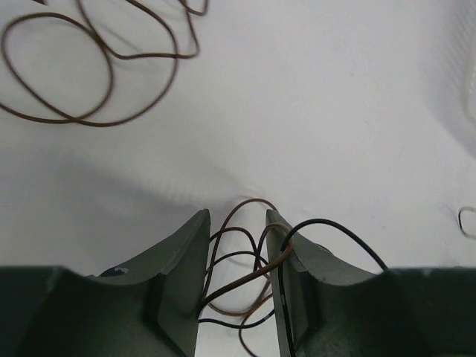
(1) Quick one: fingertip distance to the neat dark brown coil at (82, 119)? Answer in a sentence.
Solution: The gap from the gripper tips to the neat dark brown coil at (82, 119) is around 3.4 inches.
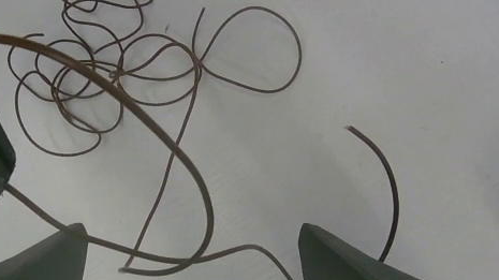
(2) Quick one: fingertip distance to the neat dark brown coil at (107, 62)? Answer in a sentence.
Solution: The gap from the gripper tips to the neat dark brown coil at (107, 62) is around 8.1 inches.
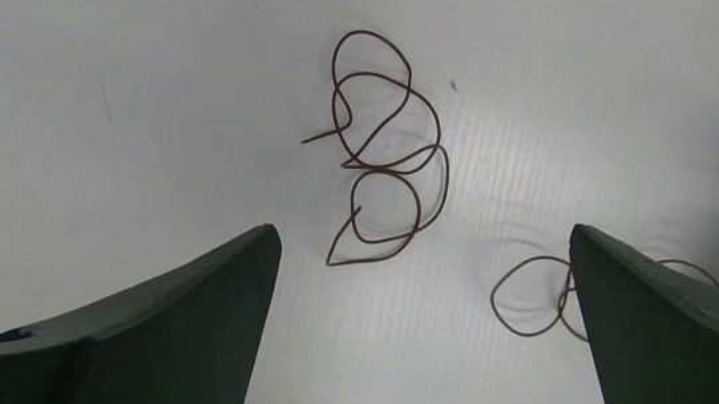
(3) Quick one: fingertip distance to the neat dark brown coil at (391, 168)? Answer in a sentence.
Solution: The gap from the gripper tips to the neat dark brown coil at (391, 168) is around 6.0 inches.
